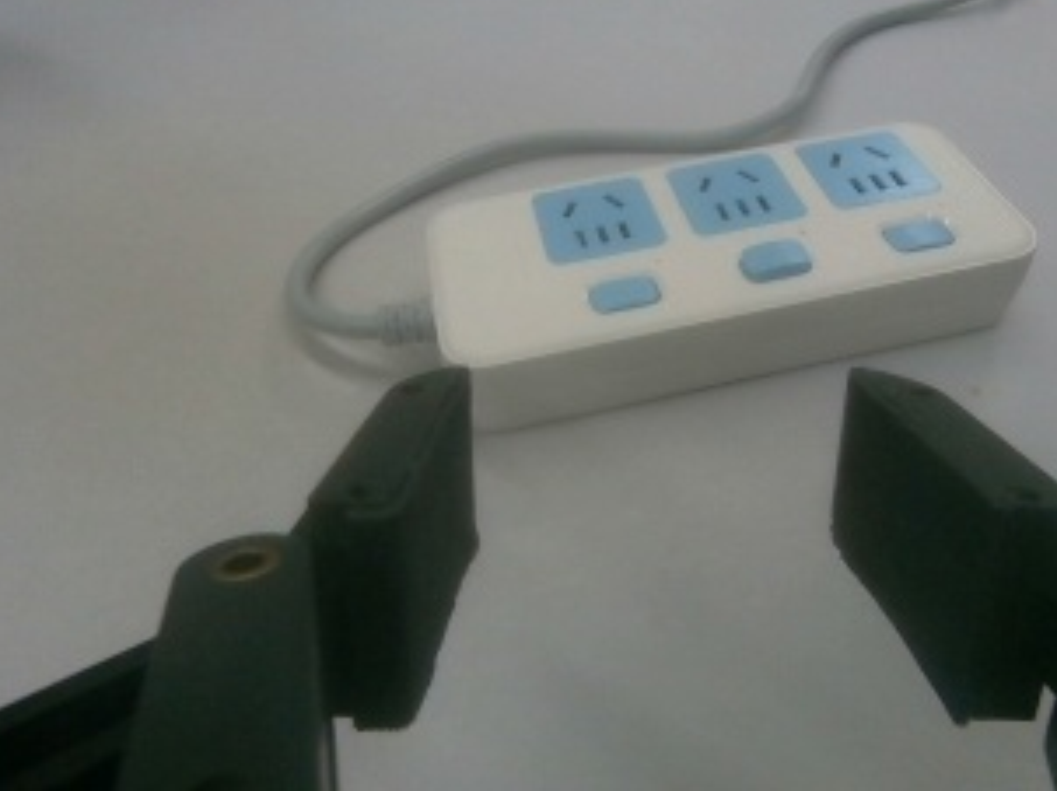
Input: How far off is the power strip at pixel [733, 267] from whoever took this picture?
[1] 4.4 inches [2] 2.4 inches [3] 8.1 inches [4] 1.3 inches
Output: [3] 8.1 inches
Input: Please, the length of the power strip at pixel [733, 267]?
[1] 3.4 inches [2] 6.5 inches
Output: [2] 6.5 inches
